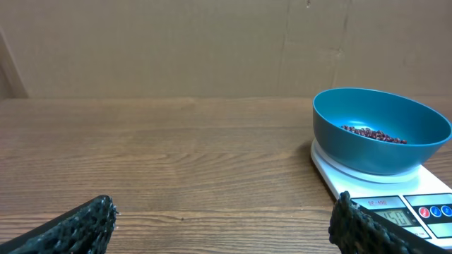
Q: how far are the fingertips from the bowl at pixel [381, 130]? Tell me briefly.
Something like 0.378 meters.
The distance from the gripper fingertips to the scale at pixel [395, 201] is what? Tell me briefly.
About 0.283 meters from the scale at pixel [395, 201].
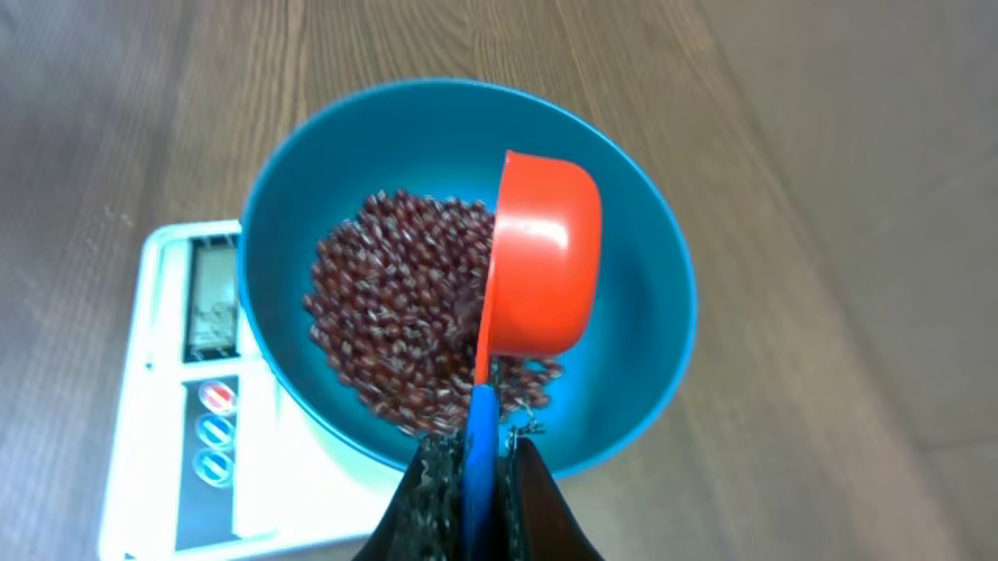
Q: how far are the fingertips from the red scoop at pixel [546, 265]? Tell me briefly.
Something like 0.057 meters.
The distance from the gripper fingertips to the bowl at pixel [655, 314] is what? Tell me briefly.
About 0.132 meters from the bowl at pixel [655, 314].
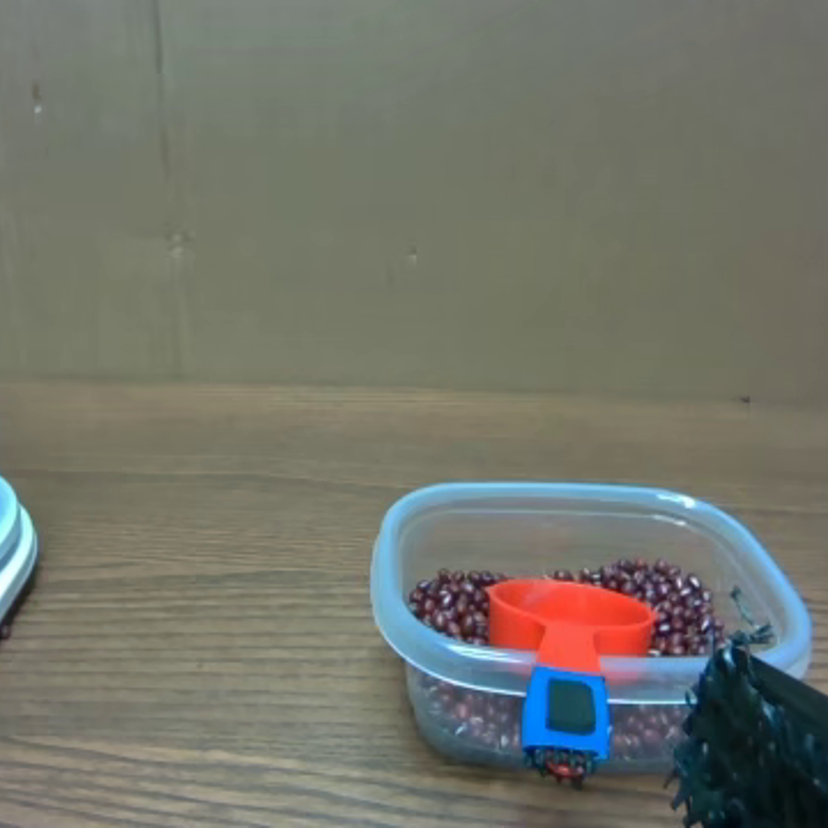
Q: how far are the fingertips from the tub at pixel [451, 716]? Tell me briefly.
Something like 0.203 meters.
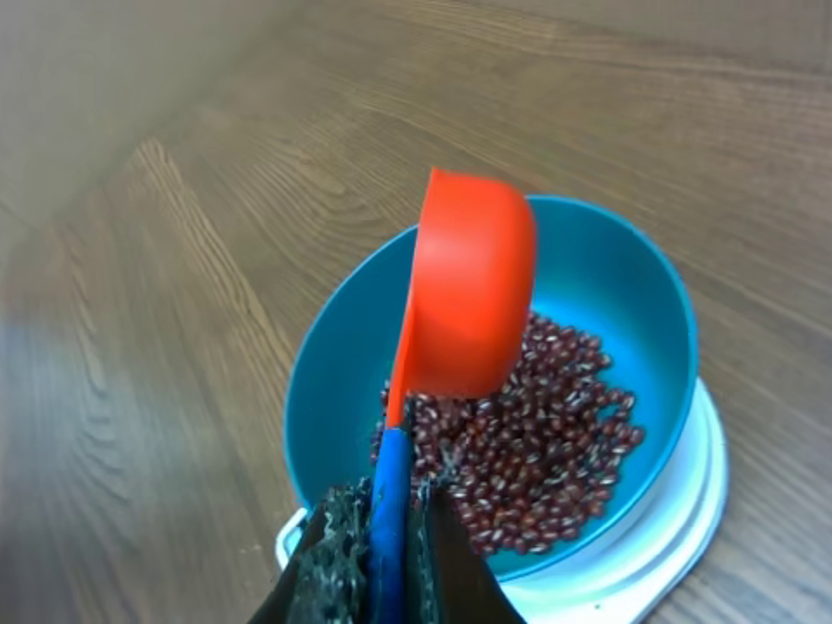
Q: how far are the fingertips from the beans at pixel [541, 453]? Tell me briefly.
Something like 0.155 meters.
